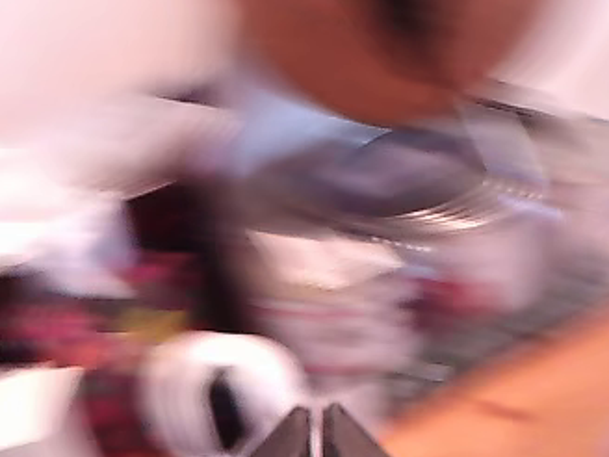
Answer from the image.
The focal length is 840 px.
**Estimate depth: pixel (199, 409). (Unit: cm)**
49.1 centimeters

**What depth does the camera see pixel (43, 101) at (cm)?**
63.2 centimeters

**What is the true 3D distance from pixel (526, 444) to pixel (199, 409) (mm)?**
208 millimeters

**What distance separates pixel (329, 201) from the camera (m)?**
0.588 meters

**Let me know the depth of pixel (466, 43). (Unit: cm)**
46.3 centimeters

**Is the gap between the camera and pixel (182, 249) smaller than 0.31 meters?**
No

